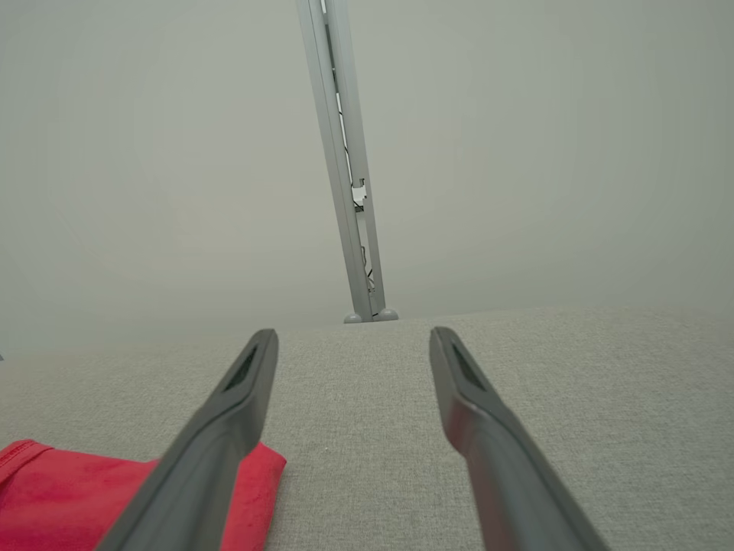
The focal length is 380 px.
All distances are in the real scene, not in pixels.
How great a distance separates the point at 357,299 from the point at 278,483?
0.541 m

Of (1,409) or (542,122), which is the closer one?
(1,409)

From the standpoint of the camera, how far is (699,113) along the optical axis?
617mm

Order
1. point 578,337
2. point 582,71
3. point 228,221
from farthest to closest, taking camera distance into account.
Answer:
point 228,221
point 582,71
point 578,337

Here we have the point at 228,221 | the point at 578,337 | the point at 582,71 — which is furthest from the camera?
the point at 228,221

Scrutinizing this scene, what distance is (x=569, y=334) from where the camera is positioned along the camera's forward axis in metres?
0.370

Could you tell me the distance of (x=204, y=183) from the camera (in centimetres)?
72.8

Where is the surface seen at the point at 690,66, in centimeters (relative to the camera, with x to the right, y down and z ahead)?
(49.6, -31.9, 59.9)

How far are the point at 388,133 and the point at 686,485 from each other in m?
0.616

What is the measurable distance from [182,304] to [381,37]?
25.50 inches

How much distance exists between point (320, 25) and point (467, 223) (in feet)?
1.359

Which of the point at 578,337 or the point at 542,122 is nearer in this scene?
the point at 578,337

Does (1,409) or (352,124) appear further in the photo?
(352,124)

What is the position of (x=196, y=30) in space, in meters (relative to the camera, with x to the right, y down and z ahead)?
(-0.290, -0.417, 0.650)

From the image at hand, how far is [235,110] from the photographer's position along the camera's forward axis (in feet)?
2.243

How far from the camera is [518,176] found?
676 mm

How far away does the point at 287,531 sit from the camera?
0.208m

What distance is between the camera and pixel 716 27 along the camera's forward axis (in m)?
0.580

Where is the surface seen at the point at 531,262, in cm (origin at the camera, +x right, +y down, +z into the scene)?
(30.8, -2.4, 72.0)

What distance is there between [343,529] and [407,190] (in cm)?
58.9

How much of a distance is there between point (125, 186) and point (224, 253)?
236 millimetres

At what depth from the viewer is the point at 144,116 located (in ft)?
2.293

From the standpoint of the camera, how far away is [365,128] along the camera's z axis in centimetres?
67.9
